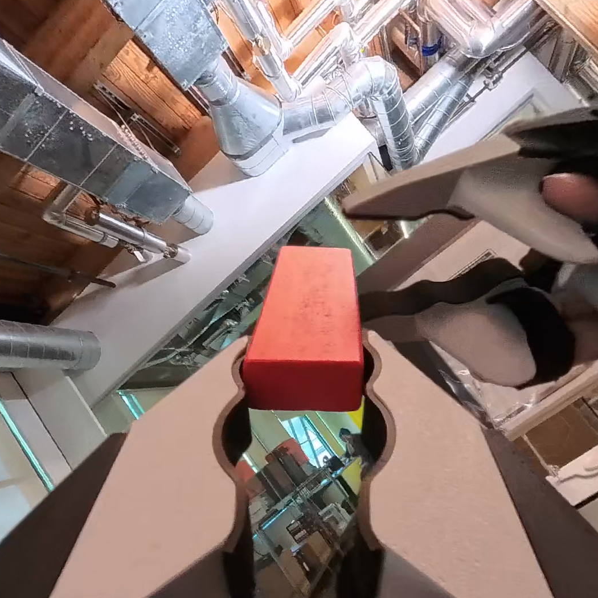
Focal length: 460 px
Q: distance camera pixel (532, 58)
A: Approximately 4301 mm
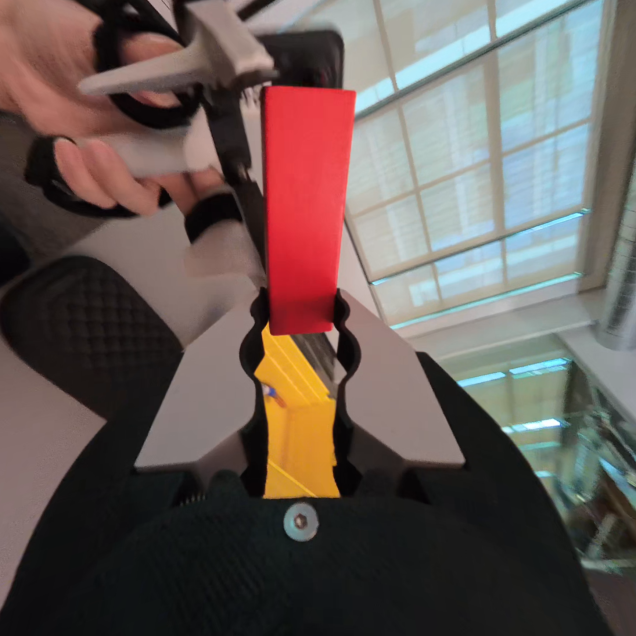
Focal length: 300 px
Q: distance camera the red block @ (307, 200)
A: Approximately 104 mm
